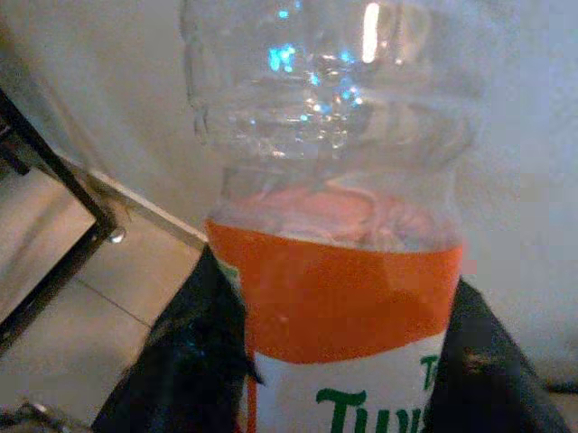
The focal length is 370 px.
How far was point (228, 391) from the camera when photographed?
0.06 metres

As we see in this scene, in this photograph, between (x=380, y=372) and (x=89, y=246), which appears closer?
(x=380, y=372)

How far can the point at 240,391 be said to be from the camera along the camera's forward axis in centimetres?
6.3

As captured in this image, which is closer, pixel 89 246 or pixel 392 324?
pixel 392 324

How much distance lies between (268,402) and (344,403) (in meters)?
0.01

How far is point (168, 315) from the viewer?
0.212 feet

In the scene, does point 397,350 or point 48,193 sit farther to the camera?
point 48,193

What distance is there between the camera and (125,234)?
2.737ft

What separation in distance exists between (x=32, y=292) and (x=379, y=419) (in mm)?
917

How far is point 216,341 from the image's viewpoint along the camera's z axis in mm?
60

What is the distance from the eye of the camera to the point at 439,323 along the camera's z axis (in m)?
0.06

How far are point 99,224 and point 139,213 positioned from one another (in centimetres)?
9.6

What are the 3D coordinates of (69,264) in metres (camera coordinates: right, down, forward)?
(-0.487, 0.113, 0.803)

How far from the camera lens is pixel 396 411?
0.189ft

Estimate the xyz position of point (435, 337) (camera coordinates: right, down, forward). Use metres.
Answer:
(0.024, 0.021, 0.060)

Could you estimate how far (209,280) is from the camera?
67mm

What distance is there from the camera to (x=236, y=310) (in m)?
0.07

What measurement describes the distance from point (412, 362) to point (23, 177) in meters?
1.03

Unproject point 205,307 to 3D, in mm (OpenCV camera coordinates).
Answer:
(-15, 16, 63)

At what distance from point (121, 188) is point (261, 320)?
2.497ft
